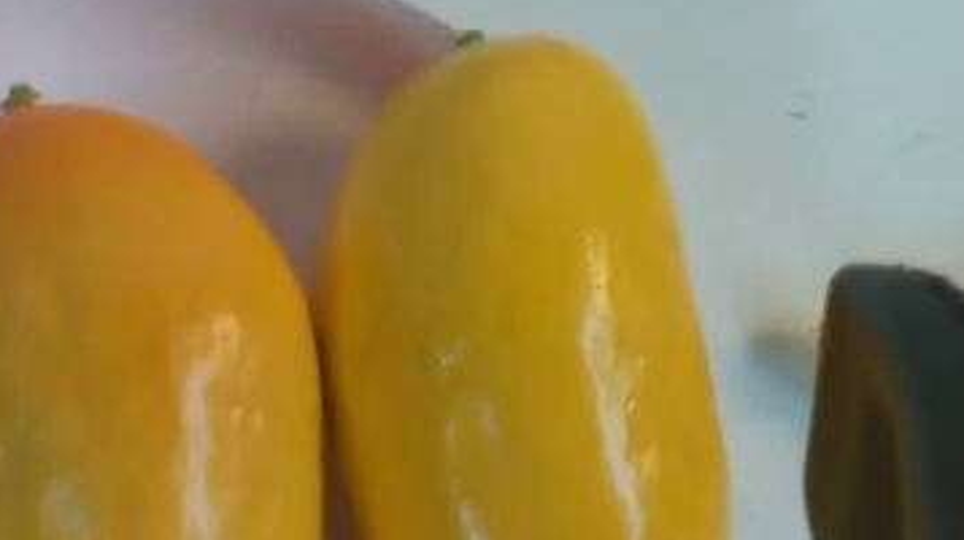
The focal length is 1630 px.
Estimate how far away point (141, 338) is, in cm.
24.2
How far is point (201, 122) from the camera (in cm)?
31.6
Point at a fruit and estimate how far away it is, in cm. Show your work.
Position in the image: (506, 301)
Edges: (332, 398), (700, 340)
Size in pixels = √((700 - 332)² + (398 - 340)²) = 373 px
Real size ≈ 5.7 cm
Distance from the camera = focal length · real size / size in pixels = 1630 · 5.7 / 373 = 24.9 cm
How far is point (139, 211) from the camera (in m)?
0.253
